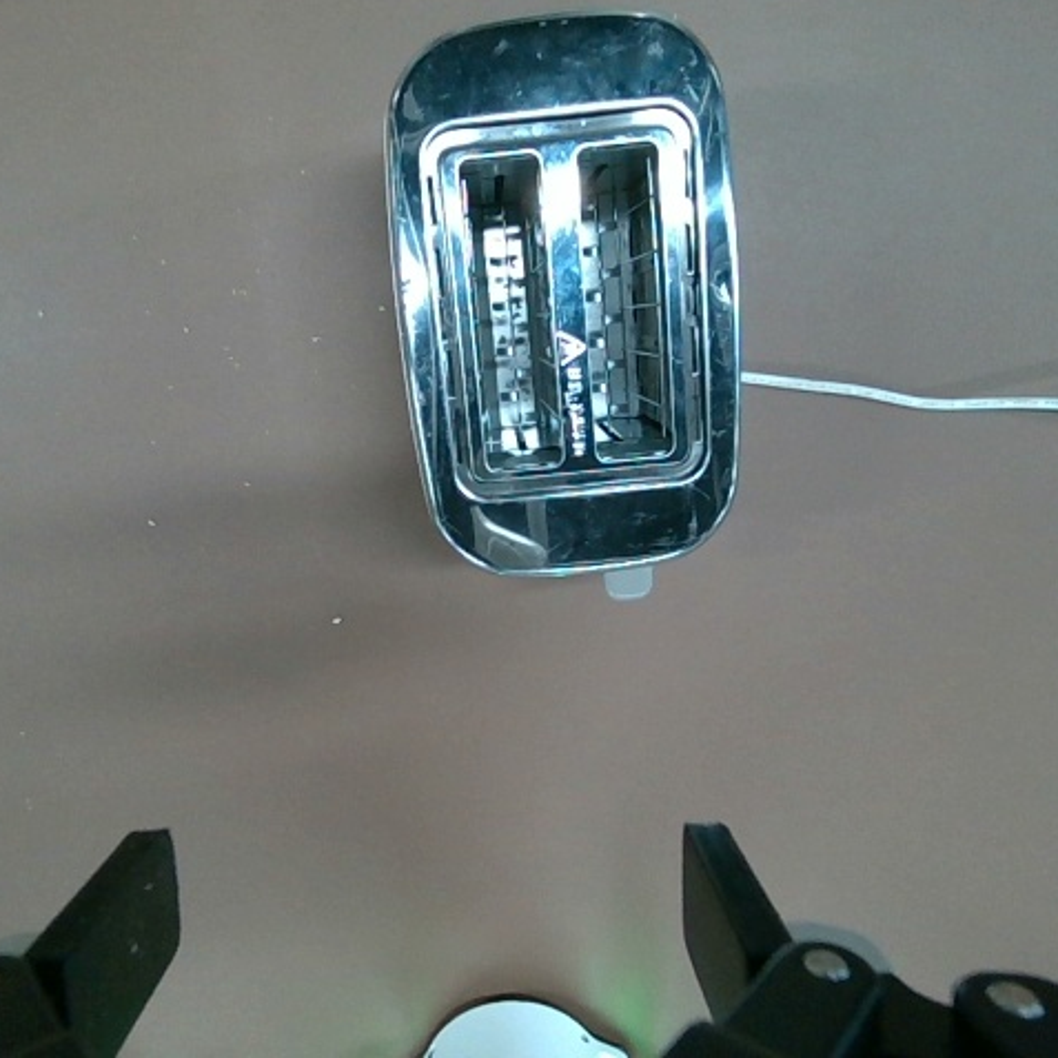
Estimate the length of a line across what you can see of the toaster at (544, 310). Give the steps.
True span ≈ 15.2 cm
Opposite edges: (400, 320), (737, 297)
Span in pixels = sqrt((737 - 400)^2 + (320 - 297)^2) = 338 px
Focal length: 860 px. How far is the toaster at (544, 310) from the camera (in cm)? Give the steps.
Distance from the camera = focal length * true span / span in pixels = 860 * 15.2 / 338 = 38.7 cm
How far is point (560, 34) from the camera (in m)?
0.360
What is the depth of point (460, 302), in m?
0.386
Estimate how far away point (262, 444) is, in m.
0.580
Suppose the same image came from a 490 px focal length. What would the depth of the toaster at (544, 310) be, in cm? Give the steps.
Distance from the camera = focal length * true span / span in pixels = 490 * 15.2 / 338 = 22.0 cm
